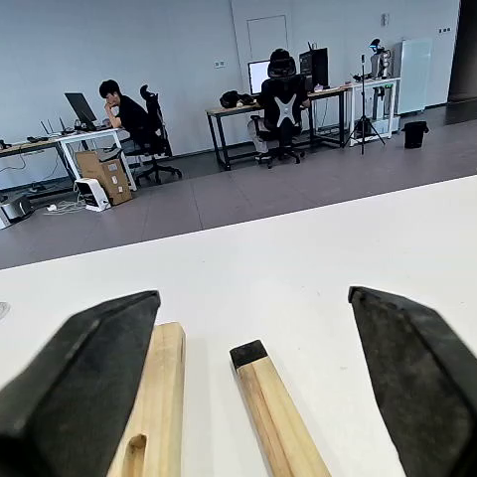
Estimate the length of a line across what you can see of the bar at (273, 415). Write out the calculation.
Actual size ~ 2.7 cm
Edges: (253, 426), (294, 406)
Size in the image = sqrt((294 - 253)**2 + (426 - 406)**2) = 46 px
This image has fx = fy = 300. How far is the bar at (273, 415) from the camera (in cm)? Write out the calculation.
Depth = focal length * actual size / size in the image = 300 * 2.7 / 46 = 17.6 cm
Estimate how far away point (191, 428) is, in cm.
18.6
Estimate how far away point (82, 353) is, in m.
0.061
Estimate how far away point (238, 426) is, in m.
0.183
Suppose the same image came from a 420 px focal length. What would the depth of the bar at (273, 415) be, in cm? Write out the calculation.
Depth = focal length * actual size / size in the image = 420 * 2.7 / 46 = 24.7 cm
